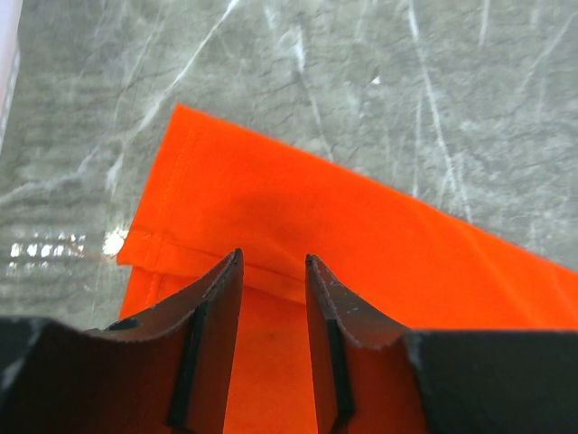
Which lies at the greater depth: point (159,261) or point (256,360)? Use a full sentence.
For point (159,261) versus point (256,360), the deeper object is point (256,360).
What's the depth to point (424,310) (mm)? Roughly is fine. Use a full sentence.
Along the camera's viewing axis, point (424,310) is 254 millimeters out.
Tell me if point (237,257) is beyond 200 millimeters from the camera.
No
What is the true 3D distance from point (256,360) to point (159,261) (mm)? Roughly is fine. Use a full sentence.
The real-world distance between point (256,360) and point (159,261) is approximately 86 millimeters.
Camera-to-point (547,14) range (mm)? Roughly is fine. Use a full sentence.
The camera sees point (547,14) at a depth of 317 millimeters.
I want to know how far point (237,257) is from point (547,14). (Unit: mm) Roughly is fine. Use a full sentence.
The vector from point (237,257) to point (547,14) has a length of 370 millimeters.
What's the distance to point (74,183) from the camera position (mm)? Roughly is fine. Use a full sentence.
The distance from the camera to point (74,183) is 193 millimeters.
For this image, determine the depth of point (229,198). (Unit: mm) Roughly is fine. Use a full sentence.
The distance between the lens and point (229,198) is 208 millimeters.
